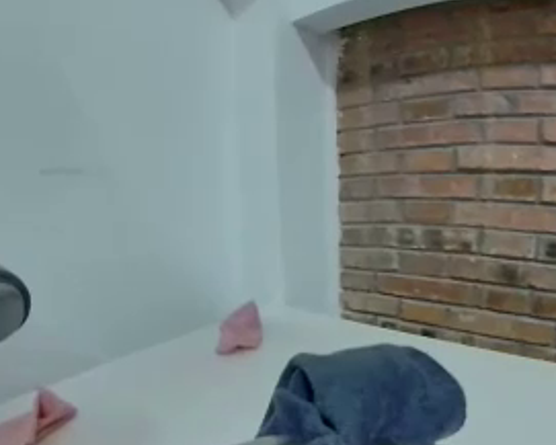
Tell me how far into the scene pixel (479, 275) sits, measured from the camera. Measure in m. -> 0.556m
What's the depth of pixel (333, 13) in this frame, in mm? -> 647mm
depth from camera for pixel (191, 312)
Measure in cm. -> 66.2cm
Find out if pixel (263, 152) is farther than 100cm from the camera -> No
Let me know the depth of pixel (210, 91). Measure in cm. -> 71.5cm
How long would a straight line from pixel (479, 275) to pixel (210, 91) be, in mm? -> 723mm
